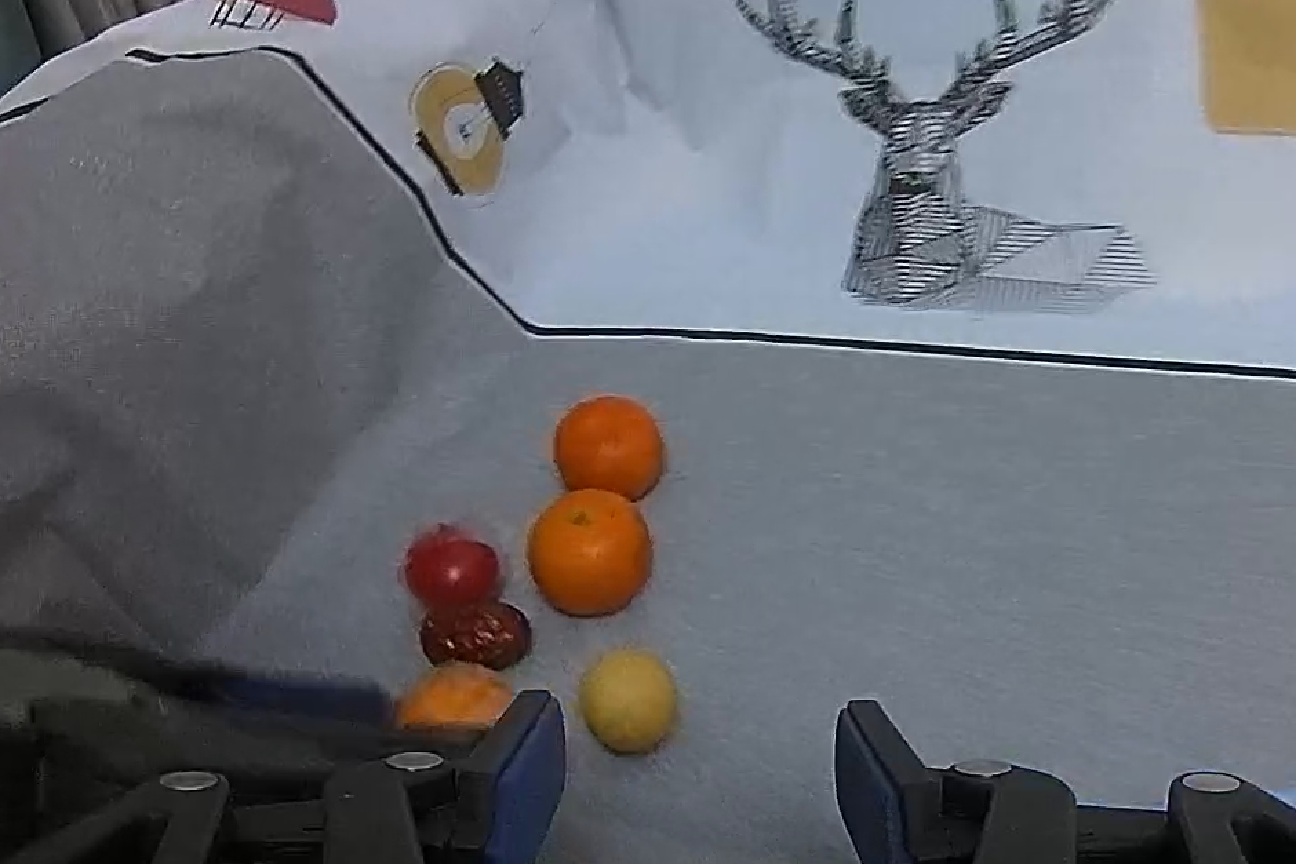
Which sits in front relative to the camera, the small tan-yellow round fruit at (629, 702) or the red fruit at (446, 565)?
the small tan-yellow round fruit

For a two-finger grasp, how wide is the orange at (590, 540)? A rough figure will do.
0.04 metres

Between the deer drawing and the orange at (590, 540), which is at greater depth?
the deer drawing

